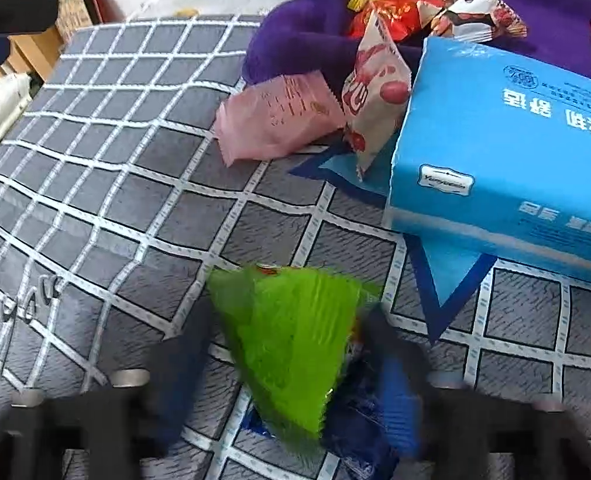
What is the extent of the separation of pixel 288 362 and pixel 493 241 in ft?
0.33

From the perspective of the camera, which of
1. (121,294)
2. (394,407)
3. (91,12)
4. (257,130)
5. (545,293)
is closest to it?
(394,407)

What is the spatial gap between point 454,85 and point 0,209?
31.5 centimetres

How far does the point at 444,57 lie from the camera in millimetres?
134

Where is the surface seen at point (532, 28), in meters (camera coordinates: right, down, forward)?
(0.204, -0.175, 0.218)

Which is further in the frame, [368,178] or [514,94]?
[368,178]

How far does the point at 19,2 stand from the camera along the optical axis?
73mm

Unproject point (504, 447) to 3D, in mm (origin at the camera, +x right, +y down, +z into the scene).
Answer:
(47, 48, 62)

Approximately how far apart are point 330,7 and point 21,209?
0.27 m

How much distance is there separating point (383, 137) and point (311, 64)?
0.08 m

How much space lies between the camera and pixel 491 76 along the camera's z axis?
0.12m

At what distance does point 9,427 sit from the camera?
5.1 centimetres

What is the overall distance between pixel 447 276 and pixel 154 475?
155 millimetres

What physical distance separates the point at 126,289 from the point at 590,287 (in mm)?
229

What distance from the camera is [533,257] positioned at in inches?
5.25

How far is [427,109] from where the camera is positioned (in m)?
0.12

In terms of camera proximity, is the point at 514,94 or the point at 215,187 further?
the point at 215,187

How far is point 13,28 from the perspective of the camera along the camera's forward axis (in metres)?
0.08

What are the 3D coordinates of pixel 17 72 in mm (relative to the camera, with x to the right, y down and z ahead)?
(-864, -506, 782)

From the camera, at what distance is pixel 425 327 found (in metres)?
0.14

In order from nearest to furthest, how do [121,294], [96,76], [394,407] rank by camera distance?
1. [394,407]
2. [121,294]
3. [96,76]

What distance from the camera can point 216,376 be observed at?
0.468 feet

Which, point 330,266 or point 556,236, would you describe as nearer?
point 556,236
